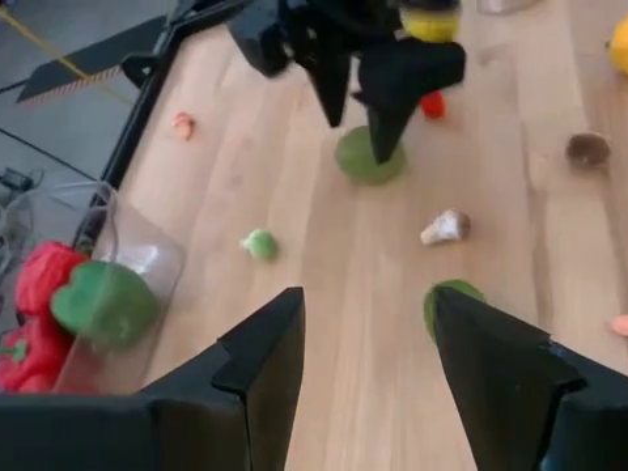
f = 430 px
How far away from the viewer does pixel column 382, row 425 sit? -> About 28.5 cm.
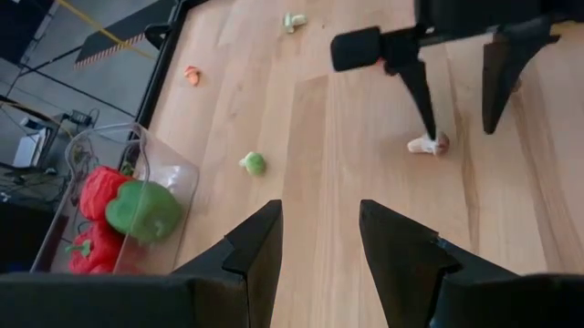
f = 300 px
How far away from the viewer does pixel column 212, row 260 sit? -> About 6.5 cm.
